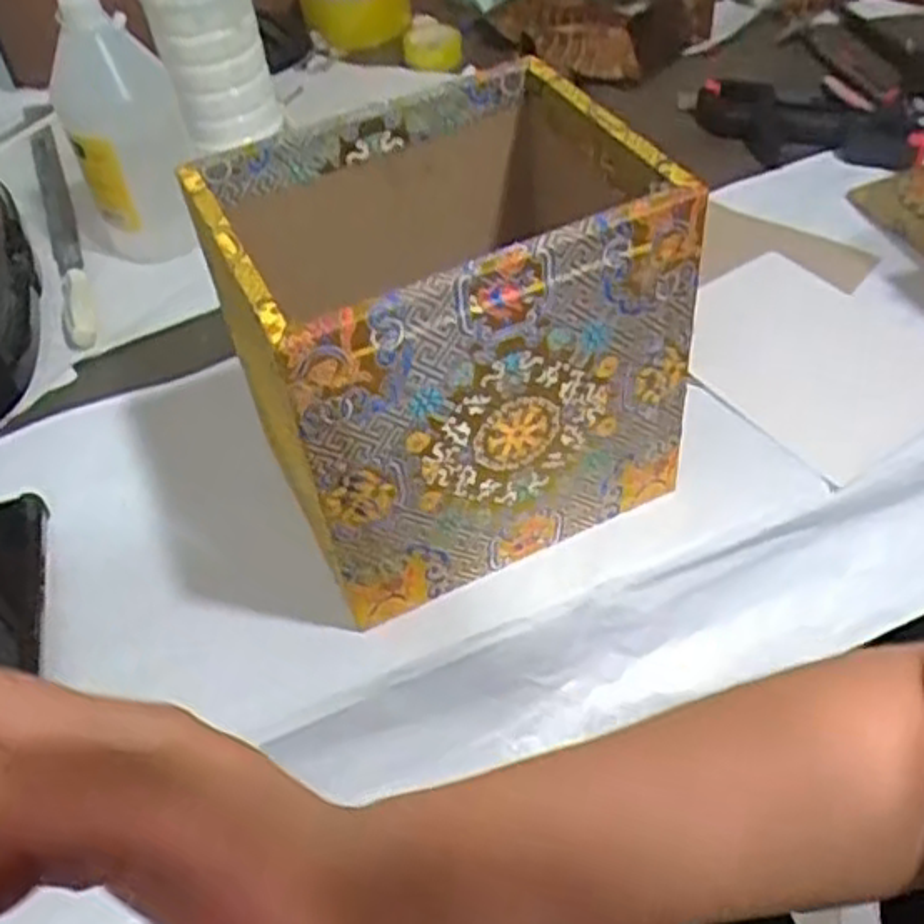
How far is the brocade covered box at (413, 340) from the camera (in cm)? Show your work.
Opposite edges: (237, 355), (707, 197)
Real span ≈ 24.1 cm
Span in pixels = sqrt((707 - 237)^2 + (355 - 197)^2) = 496 px
Focal length ≈ 960 px
Distance = focal length * real span / span in pixels = 960 * 24.1 / 496 = 46.6 cm
